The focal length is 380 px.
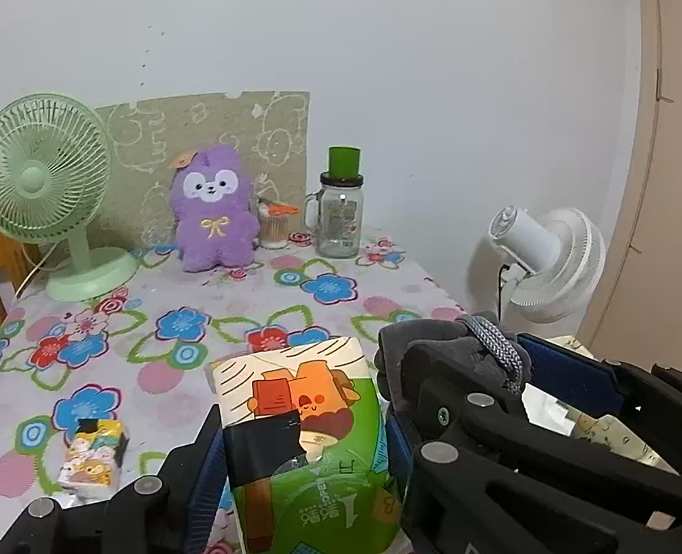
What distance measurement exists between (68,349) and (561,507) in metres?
0.51

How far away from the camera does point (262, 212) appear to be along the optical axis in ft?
2.13

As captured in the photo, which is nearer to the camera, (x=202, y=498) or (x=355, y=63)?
(x=202, y=498)

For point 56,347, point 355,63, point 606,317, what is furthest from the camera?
point 606,317

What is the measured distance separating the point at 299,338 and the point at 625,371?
0.38 meters

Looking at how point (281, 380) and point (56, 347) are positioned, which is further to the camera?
point (56, 347)

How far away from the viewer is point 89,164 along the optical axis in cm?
39.3

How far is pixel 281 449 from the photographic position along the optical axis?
0.09 meters

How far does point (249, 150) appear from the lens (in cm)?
66.3

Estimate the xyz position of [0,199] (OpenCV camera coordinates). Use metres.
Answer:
(-0.451, -0.124, 0.342)

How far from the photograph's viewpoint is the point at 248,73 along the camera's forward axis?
59.7cm

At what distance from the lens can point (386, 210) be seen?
81.0 cm

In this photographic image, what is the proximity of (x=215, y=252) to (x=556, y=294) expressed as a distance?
68.3 centimetres

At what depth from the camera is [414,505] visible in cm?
5.8

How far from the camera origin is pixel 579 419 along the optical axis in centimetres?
28.7

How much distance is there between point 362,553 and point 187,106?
0.69 m

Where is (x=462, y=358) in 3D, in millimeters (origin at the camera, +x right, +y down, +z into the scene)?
(42, 27, 121)

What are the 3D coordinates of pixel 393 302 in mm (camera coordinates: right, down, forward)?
(76, 37, 539)

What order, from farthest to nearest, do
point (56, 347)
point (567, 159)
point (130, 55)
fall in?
point (567, 159) → point (130, 55) → point (56, 347)

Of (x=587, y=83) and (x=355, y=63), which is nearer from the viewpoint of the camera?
(x=355, y=63)

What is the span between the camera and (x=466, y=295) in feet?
3.29

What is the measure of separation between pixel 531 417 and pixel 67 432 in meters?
0.42

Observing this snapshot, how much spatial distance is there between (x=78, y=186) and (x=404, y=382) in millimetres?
478
